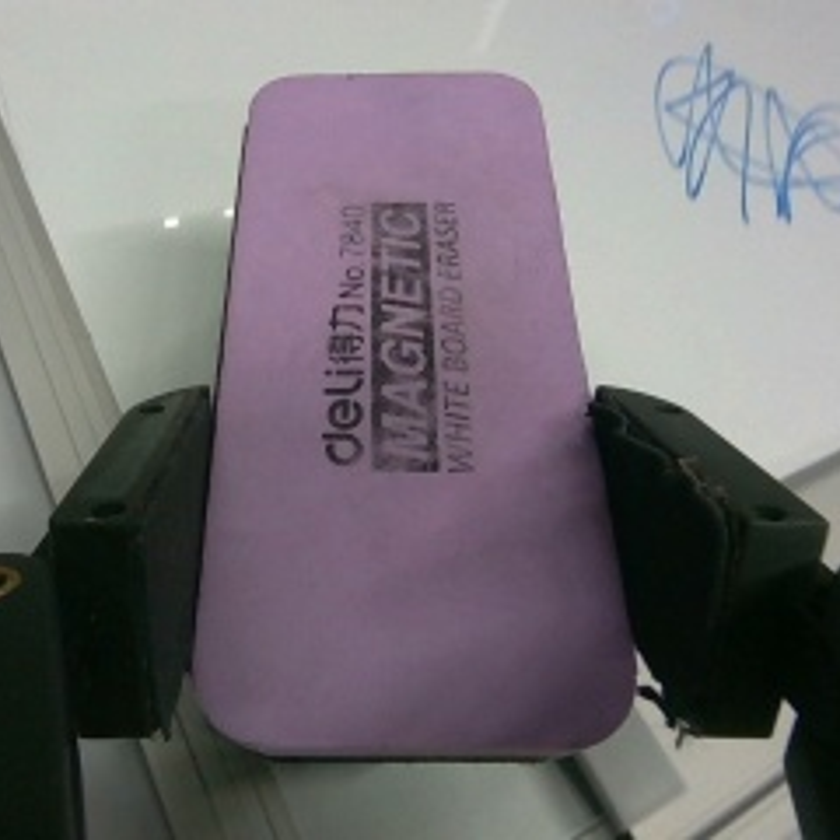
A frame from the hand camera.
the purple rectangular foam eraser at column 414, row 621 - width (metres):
0.047
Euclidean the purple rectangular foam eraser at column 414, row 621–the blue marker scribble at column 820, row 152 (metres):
0.258
